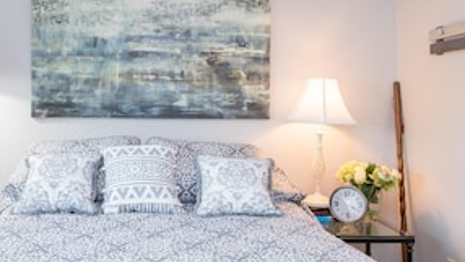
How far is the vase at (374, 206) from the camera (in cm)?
282.3
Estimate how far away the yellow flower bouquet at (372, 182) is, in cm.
278.9
